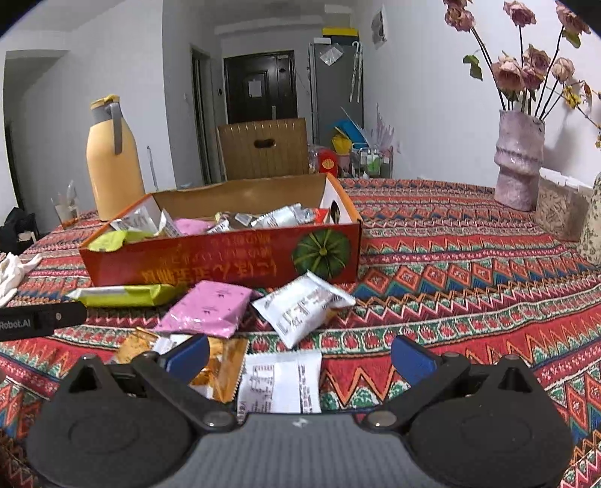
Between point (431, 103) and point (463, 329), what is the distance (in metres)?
1.392

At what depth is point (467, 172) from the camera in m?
0.946

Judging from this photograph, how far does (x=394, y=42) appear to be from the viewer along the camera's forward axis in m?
1.372

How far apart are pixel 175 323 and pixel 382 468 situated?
0.215 meters

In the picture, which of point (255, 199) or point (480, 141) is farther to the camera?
point (480, 141)

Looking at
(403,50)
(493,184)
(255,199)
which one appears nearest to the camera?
(255,199)

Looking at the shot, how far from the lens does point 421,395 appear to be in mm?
64

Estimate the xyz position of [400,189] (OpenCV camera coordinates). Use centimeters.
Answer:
(23.0, -19.0, 60.6)

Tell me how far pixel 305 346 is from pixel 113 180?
1.983ft

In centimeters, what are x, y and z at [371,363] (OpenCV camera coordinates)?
(5.3, 7.1, 20.1)

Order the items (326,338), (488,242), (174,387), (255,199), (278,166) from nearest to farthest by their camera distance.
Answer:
(174,387), (326,338), (488,242), (255,199), (278,166)

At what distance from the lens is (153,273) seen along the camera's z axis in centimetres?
27.5

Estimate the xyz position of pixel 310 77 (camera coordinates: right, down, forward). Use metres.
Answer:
(0.094, -2.091, 2.507)

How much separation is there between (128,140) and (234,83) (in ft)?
14.590

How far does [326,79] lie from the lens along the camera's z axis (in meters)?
2.460

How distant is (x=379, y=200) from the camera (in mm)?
536

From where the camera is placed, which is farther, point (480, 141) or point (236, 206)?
point (480, 141)

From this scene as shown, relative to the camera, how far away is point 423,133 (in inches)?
51.74

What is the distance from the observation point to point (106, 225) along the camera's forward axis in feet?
1.021

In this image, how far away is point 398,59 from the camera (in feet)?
4.598

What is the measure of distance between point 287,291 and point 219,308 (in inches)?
2.45

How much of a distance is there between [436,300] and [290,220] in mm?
169

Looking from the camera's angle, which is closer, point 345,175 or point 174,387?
point 174,387
